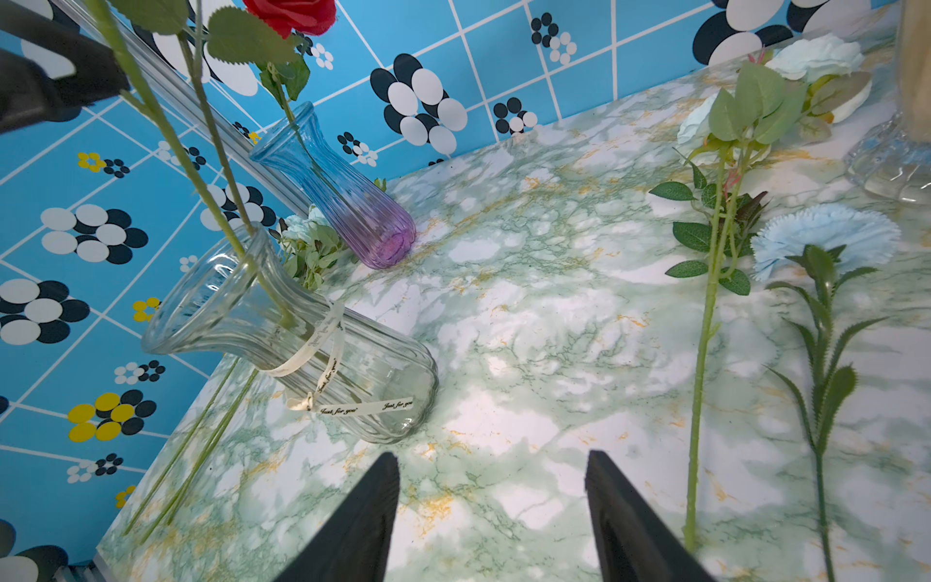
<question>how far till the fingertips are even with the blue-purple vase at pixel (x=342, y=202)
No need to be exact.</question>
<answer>38 centimeters</answer>
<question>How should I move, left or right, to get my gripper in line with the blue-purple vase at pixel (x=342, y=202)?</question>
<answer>left</answer>
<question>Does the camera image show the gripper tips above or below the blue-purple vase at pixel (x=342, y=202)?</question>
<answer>below</answer>
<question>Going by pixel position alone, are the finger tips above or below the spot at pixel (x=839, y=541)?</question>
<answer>above</answer>
